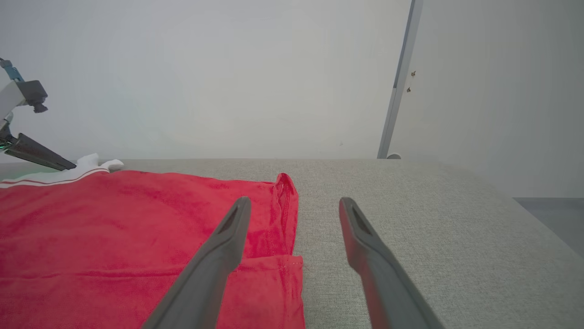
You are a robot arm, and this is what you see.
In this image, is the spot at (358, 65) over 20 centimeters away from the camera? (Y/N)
Y
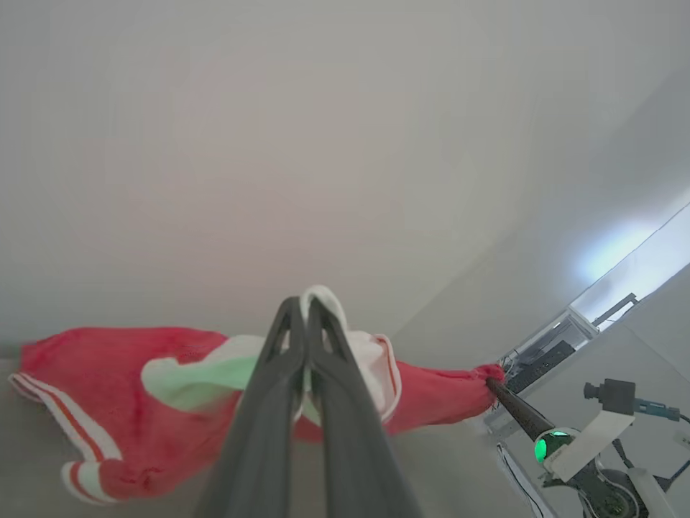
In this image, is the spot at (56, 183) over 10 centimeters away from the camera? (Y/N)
Y
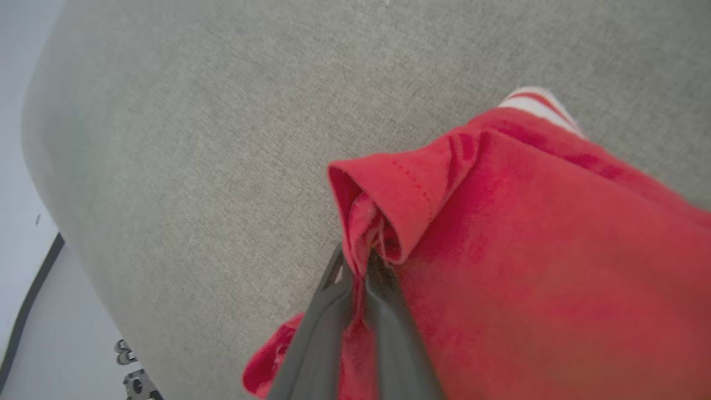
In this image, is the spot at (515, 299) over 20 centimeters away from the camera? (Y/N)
N
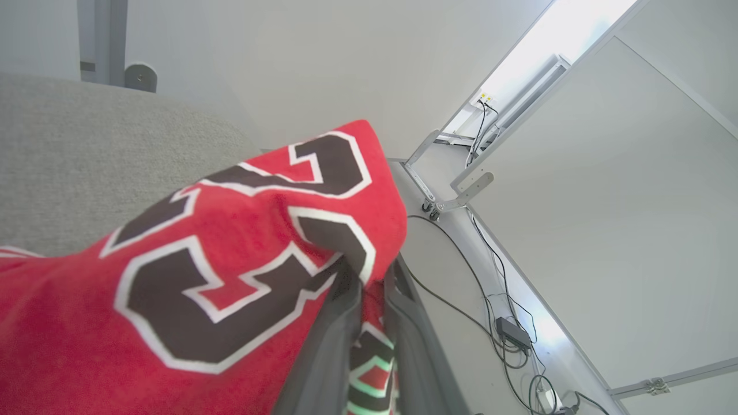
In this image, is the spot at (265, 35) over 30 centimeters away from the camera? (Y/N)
Y
